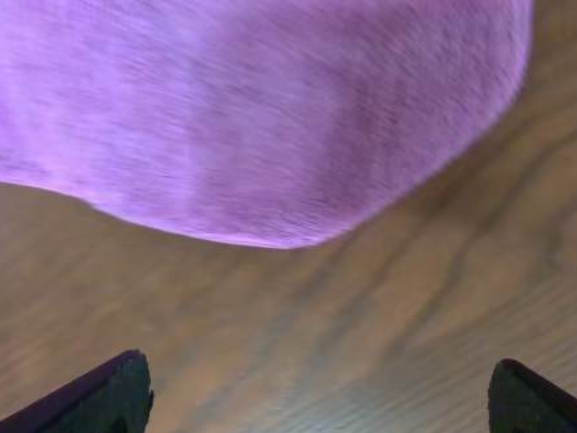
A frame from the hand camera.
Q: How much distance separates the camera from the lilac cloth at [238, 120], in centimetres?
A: 17
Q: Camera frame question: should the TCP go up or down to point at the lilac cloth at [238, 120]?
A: up
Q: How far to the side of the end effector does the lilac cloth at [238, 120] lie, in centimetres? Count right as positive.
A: -3
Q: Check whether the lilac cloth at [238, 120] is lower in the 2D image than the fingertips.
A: no
